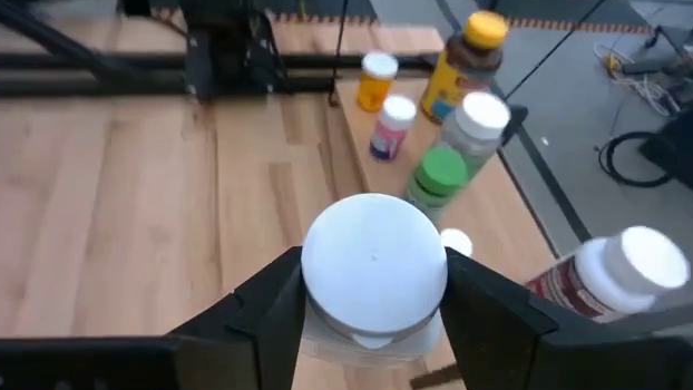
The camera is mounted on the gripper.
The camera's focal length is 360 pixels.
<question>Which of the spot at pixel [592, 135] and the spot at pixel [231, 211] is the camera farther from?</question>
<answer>The spot at pixel [592, 135].</answer>
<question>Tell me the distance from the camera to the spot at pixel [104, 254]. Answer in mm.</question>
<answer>Roughly 375 millimeters.</answer>
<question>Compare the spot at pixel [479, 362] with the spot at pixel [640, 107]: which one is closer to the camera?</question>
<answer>The spot at pixel [479, 362].</answer>
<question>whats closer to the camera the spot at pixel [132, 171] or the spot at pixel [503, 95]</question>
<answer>The spot at pixel [132, 171].</answer>
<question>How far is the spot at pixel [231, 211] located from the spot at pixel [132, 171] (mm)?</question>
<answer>Roughly 134 millimeters.</answer>
